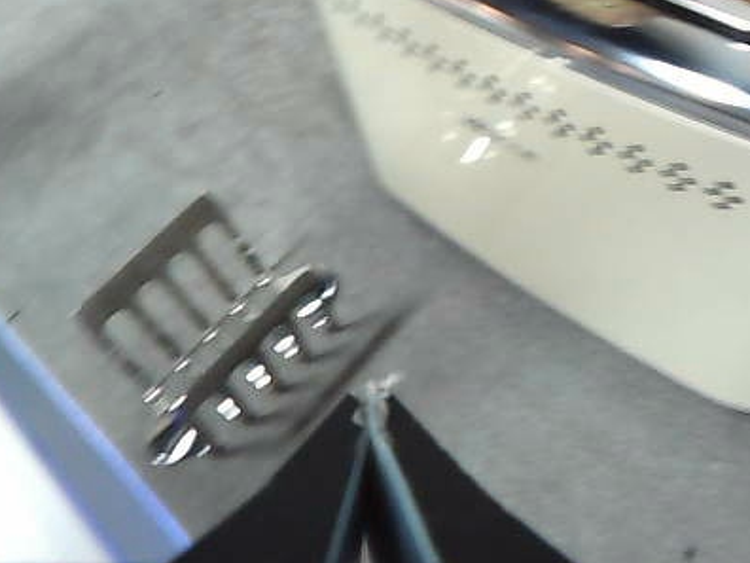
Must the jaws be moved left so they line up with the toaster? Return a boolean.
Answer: False
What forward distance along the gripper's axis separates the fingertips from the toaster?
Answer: Looks like 10.1 centimeters.
